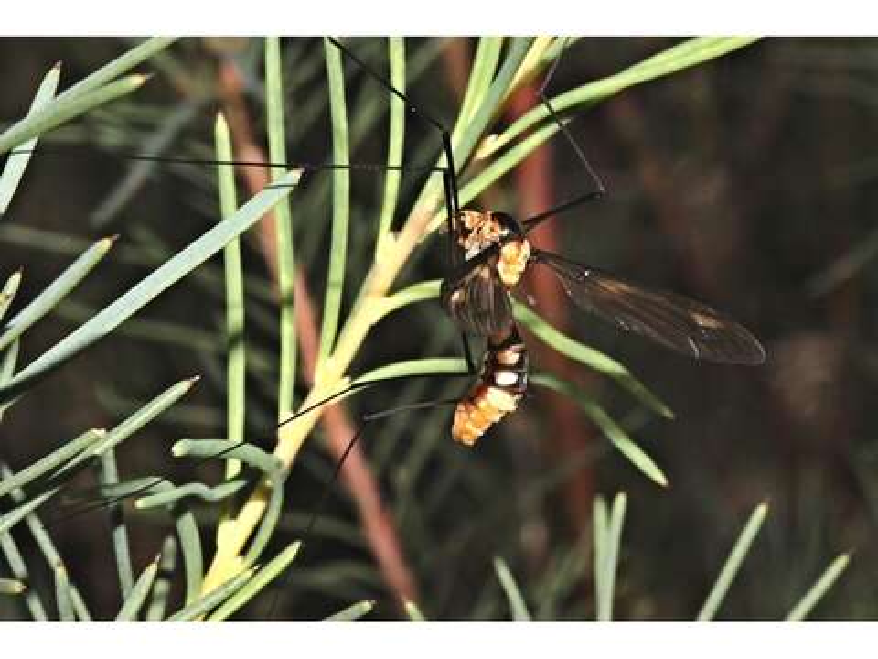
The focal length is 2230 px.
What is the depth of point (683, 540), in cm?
23.2
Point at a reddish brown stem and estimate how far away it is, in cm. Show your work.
Position in the image: (558, 315)
Edge pixels: (522, 88), (580, 528)
Span in the image = √((580 - 522)² + (528 - 88)²) = 444 px
Physical span ≈ 4.1 cm
Depth = focal length · physical span / span in the image = 2230 · 4.1 / 444 = 20.6 cm
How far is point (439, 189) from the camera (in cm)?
11.6
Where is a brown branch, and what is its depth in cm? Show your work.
Position in the image: (308, 345)
Edge pixels: (220, 70), (403, 601)
Span in the image = √((403 - 220)² + (601 - 70)²) = 562 px
Physical span ≈ 4.5 cm
Depth = focal length · physical span / span in the image = 2230 · 4.5 / 562 = 17.9 cm
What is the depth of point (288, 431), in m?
0.12
